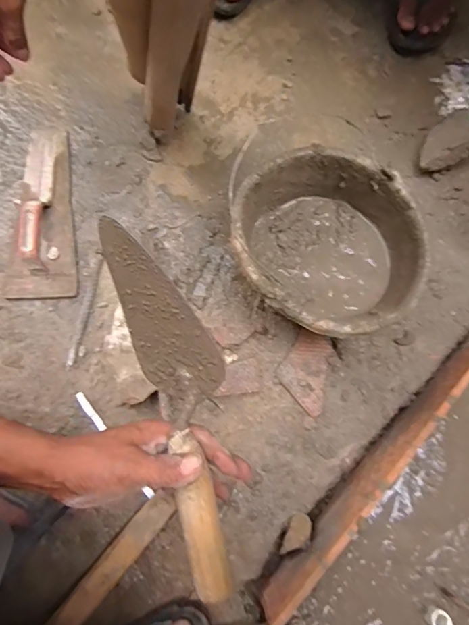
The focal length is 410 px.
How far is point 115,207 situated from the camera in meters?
0.654

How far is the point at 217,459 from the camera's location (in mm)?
328

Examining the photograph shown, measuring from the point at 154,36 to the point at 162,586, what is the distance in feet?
2.248

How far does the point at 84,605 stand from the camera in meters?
0.515

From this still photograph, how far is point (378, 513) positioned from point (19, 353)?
0.552 m

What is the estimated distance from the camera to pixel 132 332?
13.60 inches

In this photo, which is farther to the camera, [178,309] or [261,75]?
[261,75]

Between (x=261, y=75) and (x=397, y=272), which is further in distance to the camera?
(x=261, y=75)

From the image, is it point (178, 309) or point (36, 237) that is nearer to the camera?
point (178, 309)

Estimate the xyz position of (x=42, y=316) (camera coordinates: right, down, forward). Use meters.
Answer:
(-0.289, 0.007, 0.613)

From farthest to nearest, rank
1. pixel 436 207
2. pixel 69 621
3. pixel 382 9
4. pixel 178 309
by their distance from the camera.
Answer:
pixel 382 9 > pixel 436 207 > pixel 69 621 > pixel 178 309

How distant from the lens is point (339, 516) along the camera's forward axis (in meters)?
0.535

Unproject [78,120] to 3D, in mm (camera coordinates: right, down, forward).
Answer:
(-265, -327, 695)

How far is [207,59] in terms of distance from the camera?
0.708 m

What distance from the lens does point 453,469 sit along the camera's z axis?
552 mm

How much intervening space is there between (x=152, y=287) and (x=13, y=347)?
40.3 cm

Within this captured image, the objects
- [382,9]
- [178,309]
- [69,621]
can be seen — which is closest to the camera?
[178,309]

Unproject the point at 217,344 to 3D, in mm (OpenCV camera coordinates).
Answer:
(-24, 47, 597)

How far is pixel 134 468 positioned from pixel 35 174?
0.559 metres

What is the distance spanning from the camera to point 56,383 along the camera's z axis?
1.942ft

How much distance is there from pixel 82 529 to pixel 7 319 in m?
0.320

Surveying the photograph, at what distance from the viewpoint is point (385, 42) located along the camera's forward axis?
73.3cm

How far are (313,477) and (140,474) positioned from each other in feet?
1.141
